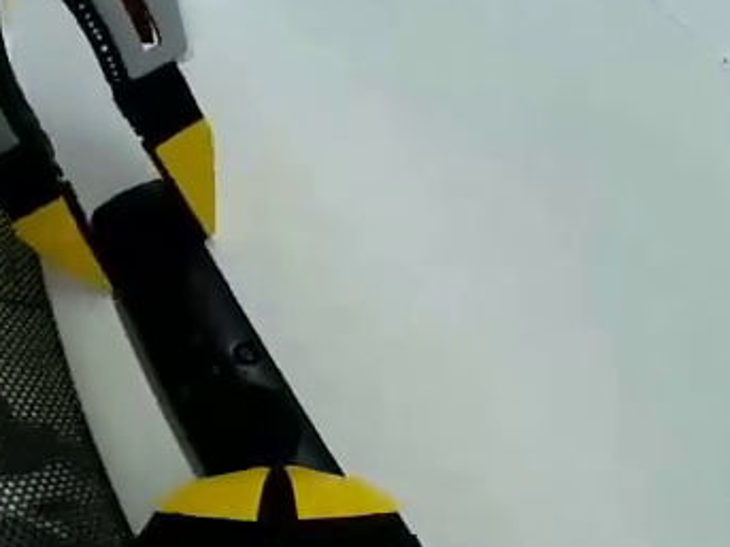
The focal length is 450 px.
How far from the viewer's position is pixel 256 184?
0.189 metres

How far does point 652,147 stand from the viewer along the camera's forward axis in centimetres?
23.3

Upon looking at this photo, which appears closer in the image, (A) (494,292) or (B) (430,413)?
(B) (430,413)

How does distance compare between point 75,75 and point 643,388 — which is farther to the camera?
point 75,75

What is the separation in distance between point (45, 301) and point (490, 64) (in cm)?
26.8

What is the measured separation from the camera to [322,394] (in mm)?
155

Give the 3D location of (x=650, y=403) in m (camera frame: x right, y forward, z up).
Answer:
(0.132, 0.167, -0.057)

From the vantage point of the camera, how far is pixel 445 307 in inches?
6.86

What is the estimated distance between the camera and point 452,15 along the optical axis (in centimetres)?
26.0

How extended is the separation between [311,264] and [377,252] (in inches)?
1.07

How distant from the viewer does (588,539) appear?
141mm

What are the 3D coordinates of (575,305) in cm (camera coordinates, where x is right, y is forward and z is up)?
(9.3, 18.2, -1.4)

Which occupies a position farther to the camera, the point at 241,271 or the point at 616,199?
the point at 616,199

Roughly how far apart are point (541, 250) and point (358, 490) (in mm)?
139

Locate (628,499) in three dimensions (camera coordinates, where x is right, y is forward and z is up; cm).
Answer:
(11.7, 14.9, -9.3)

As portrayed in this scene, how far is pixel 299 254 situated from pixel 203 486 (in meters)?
0.105

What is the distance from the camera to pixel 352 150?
0.201 meters

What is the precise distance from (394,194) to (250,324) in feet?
0.279

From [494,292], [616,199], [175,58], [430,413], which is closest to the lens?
[175,58]

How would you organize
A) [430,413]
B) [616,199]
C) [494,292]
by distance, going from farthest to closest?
[616,199] → [494,292] → [430,413]

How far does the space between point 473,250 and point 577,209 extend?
6.6 cm

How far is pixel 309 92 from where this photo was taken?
21.5 centimetres

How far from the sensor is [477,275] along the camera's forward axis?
0.182 m
